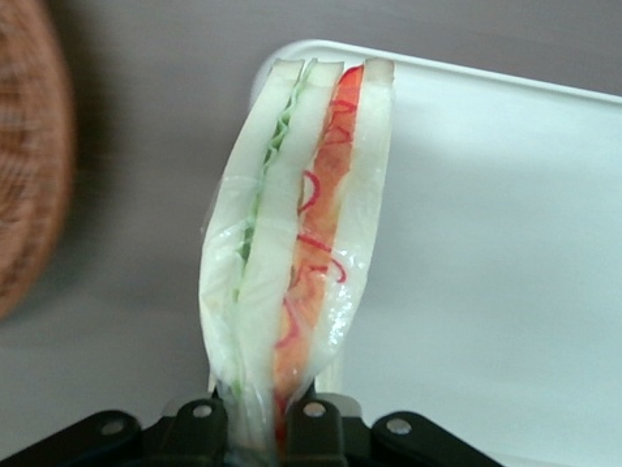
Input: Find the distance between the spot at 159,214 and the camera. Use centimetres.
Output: Estimated at 31.2 cm.
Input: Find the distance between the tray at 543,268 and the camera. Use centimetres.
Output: Estimated at 30.9 cm.
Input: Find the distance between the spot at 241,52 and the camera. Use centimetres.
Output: Estimated at 27.8 cm.
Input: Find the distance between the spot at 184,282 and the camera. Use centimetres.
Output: Estimated at 32.8 cm.
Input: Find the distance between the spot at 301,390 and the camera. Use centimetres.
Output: Estimated at 13.1 cm.
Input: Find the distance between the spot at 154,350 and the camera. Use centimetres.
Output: Estimated at 34.7 cm.
